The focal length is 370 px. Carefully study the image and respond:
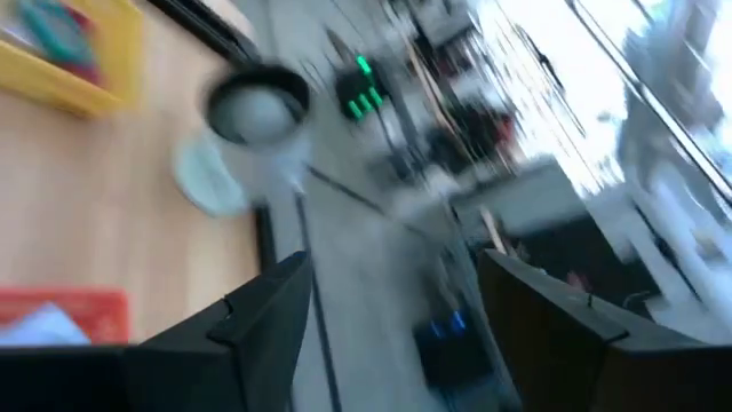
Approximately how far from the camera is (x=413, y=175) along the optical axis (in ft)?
10.864

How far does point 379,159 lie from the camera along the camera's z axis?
11.424 feet

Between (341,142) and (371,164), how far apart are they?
0.412m

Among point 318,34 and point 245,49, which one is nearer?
point 245,49

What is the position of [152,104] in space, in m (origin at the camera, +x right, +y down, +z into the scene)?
(-0.259, -0.121, 0.450)

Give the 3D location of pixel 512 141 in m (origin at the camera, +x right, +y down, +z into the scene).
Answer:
(1.202, -0.504, 2.993)

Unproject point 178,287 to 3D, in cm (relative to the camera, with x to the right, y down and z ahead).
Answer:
(-18.7, 8.5, 37.2)

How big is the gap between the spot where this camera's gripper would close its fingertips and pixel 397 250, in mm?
3140

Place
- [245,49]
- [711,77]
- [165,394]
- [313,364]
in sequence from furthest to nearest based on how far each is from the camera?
[711,77] > [313,364] > [245,49] > [165,394]

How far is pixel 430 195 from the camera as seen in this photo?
321.7 cm

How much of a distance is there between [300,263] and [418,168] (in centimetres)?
326.5

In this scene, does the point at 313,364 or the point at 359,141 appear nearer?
the point at 313,364

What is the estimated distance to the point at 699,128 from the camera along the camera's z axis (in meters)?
2.438

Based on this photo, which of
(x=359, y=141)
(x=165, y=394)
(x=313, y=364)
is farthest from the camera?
(x=359, y=141)

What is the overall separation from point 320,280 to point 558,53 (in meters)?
2.583

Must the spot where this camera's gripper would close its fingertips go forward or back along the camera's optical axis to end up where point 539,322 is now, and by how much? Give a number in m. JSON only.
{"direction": "back", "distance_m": 0.034}

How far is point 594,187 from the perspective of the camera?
2.663 metres

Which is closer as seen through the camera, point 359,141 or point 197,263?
point 197,263

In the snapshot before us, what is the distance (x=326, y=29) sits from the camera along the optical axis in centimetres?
422.4

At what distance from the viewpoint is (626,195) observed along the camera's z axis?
256.5 centimetres

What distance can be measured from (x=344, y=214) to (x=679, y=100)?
2433 mm

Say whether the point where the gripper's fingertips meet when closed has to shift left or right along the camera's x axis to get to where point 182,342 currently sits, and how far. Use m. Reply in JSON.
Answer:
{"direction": "left", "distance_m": 0.039}

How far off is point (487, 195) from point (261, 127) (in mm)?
2827

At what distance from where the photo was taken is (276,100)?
1.308 ft

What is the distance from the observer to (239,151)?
35.4 centimetres

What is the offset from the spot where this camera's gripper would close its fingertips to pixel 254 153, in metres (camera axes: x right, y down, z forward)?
(-0.117, -0.066, 0.248)

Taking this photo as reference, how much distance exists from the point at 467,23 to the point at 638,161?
1.837m
